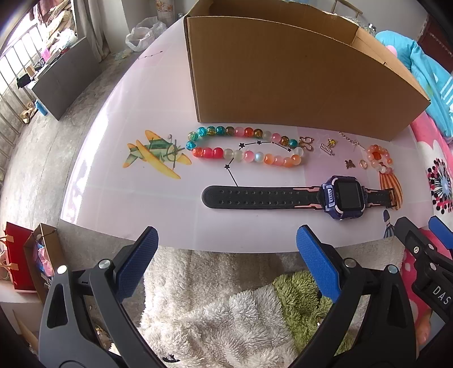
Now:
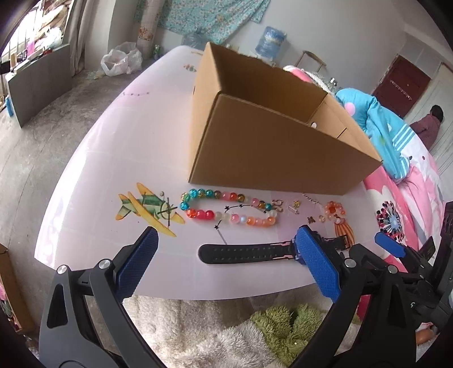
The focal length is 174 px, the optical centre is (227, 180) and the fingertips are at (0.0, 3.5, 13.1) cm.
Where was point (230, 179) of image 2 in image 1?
[245, 114]
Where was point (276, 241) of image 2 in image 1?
[301, 185]
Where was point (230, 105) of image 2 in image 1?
[211, 20]
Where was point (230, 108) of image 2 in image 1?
[212, 24]
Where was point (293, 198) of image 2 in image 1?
[327, 136]
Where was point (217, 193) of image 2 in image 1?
[228, 129]
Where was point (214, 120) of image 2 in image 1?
[193, 38]
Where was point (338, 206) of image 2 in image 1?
[384, 152]
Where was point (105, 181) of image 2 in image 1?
[116, 135]
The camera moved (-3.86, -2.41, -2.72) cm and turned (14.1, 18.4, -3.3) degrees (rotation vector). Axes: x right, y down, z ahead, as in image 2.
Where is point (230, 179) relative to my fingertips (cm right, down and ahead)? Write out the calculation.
Match in image 1: (245, 114)
Lens distortion: small
Without the rotation = (245, 114) rotated by (-14.1, -18.4, 3.3) degrees = (191, 159)
Parallax in x = 191 - 230 = -39 px
Pixels from centre = 191 - 227 = -36 px
Depth = (focal length * move right - pixels from centre * move ahead) / parallax = (174 * (-3.86) - (-36) * (-2.72)) / (-39) = (-671.64 - 97.92) / (-39) = -769.56 / (-39) = 19.7 cm
Right of the camera = (x - centre x) * depth / focal length = (230 - 227) * 19.7 / 174 = 0.3 cm
Down from the camera = (y - centre y) * depth / focal length = (179 - 180) * 19.7 / 174 = -0.1 cm
From the fingertips = (right, down, depth) - fingertips = (0.3, -0.1, 19.7) - (0.0, 3.5, 13.1) = (0.3, -3.6, 6.6) cm
Between the fingers? no
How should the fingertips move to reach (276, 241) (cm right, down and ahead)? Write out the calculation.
Match in image 1: (301, 185)
Lens distortion: small
Without the rotation = (301, 185) rotated by (-14.1, -18.4, 3.3) degrees = (241, 230)
Parallax in x = 241 - 276 = -35 px
Pixels from centre = 241 - 227 = 14 px
Depth = (focal length * move right - pixels from centre * move ahead) / parallax = (174 * (-3.86) - 14 * (-2.72)) / (-35) = (-671.64 - (-38.08)) / (-35) = -633.56 / (-35) = 18.1 cm
Right of the camera ~ 5.4 cm
Down from the camera ~ 6.8 cm
From the fingertips = (right, down, depth) - fingertips = (5.4, 6.8, 18.1) - (0.0, 3.5, 13.1) = (5.4, 3.3, 5.0) cm
Between the fingers? no
